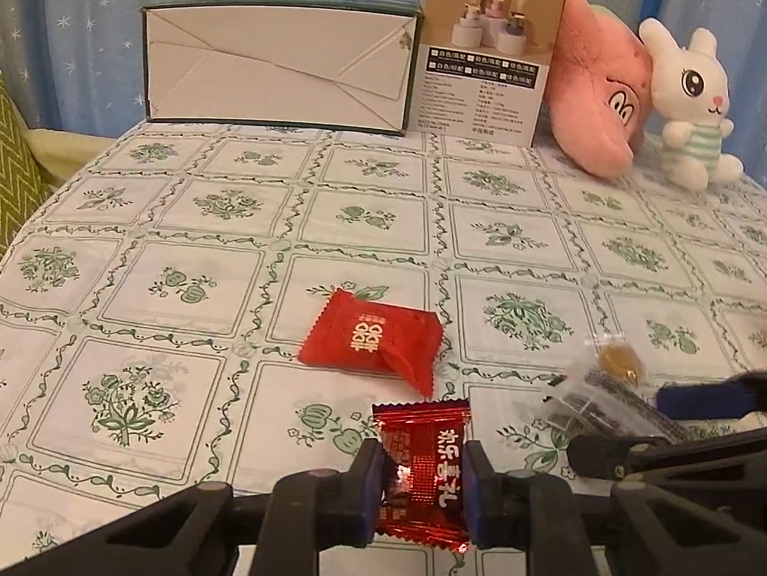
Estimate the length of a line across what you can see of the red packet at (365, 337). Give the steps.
True span ≈ 6.2 cm
Opposite edges: (315, 323), (435, 356)
Apparent span = √((435 - 315)² + (356 - 323)²) = 124 px
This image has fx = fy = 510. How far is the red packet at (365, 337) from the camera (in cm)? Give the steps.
Depth = focal length × true span / apparent span = 510 × 6.2 / 124 = 25.5 cm
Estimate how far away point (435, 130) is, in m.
0.489
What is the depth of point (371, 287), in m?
0.293
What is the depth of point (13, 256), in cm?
26.0
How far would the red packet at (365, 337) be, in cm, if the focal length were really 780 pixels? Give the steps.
Depth = focal length × true span / apparent span = 780 × 6.2 / 124 = 39.0 cm
